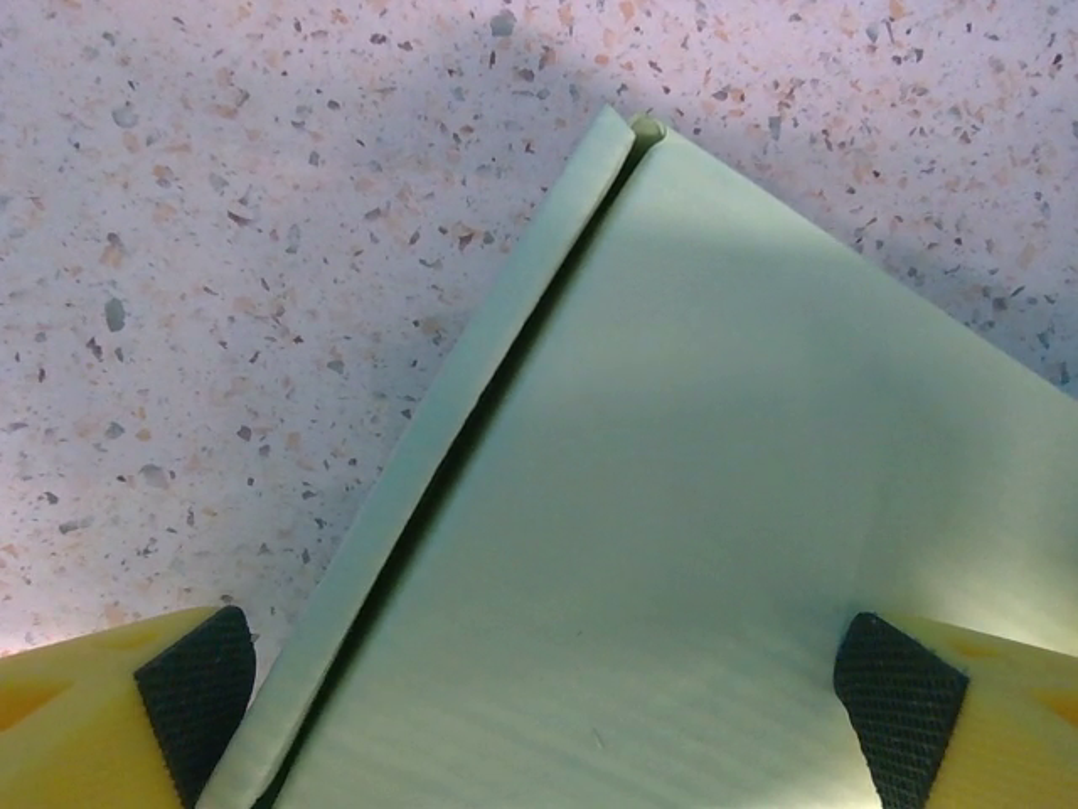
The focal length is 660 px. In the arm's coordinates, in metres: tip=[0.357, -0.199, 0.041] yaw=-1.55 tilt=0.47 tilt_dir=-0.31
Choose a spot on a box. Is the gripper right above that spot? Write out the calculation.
Box: pixel (701, 442)
Where the gripper would land: (547, 644)
Offset right in the image ≈ 0.019 m
Offset up in the image ≈ 0.029 m
Image right, in the arm's axes = (cos(yaw), sin(yaw)) = (cos(-1.55), sin(-1.55)) = (0.021, -1.000)
Image up, in the arm's axes = (-sin(yaw), cos(yaw)) = (1.000, 0.021)
Move = offset right × image right + offset up × image up = 0.019 × (0.021, -1.000) + 0.029 × (1.000, 0.021) = (0.029, -0.018) m
Target = tip + move = (0.357, -0.199) + (0.029, -0.018) = (0.386, -0.217) m
Distance to move = √(0.029² + (-0.018)²) = 0.034 m
Lined up (within 0.02 m)? 0.034 ≥ 0.02, so no
